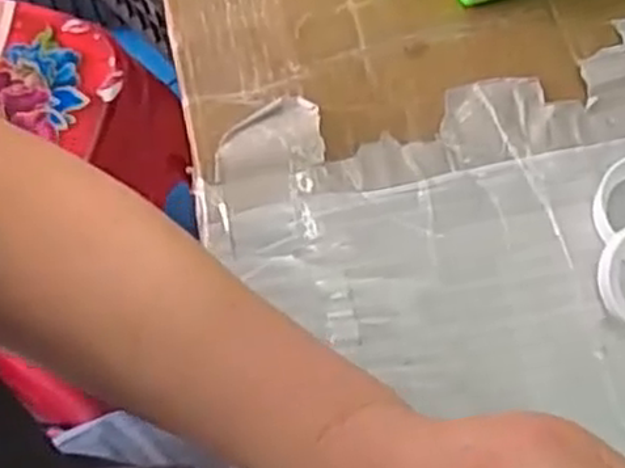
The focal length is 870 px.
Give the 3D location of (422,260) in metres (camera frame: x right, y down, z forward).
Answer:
(0.051, 0.012, 0.398)

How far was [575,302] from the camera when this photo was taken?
0.385m

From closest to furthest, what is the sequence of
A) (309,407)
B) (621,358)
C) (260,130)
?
(309,407), (621,358), (260,130)

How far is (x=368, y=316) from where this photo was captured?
1.257 ft

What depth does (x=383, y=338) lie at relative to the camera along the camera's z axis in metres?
0.379

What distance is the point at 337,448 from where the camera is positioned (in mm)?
267

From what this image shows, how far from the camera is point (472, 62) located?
1.440 feet

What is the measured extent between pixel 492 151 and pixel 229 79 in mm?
136

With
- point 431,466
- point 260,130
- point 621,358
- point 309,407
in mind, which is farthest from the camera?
point 260,130

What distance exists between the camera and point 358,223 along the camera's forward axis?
0.407 meters

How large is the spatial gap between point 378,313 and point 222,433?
4.21 inches

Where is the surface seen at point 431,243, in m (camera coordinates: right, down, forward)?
(0.055, 0.004, 0.401)

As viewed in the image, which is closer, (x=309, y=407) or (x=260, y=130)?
(x=309, y=407)

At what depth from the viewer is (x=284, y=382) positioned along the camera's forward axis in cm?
29.2

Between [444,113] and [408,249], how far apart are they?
0.076m

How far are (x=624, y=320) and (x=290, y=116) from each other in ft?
0.605

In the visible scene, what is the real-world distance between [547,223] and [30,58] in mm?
488

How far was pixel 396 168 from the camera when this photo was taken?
42.0cm

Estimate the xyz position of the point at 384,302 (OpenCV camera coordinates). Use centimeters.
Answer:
(3.2, 3.0, 38.7)

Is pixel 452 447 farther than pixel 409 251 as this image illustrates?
No

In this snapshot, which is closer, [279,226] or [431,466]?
[431,466]

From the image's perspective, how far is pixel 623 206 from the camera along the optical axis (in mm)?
395
